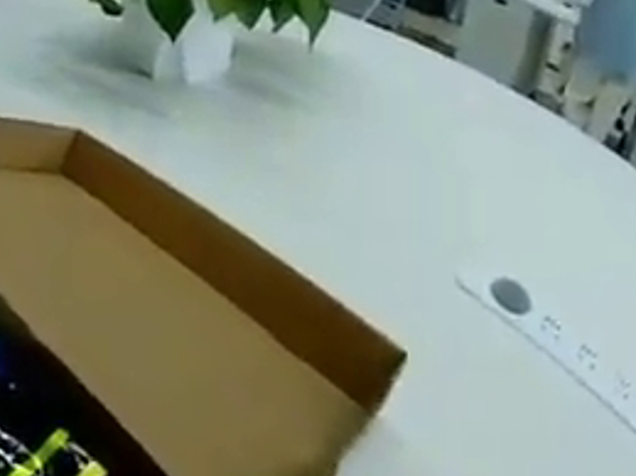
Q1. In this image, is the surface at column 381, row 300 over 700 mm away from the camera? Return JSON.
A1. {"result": false}

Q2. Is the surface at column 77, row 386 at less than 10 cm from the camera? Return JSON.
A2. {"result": false}

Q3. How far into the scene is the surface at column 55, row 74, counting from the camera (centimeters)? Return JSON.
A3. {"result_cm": 57.1}

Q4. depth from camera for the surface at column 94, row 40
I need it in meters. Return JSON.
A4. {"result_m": 0.686}

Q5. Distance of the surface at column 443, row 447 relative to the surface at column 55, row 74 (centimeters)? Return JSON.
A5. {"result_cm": 59.1}

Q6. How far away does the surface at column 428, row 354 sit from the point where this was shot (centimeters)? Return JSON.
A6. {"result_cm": 34.6}

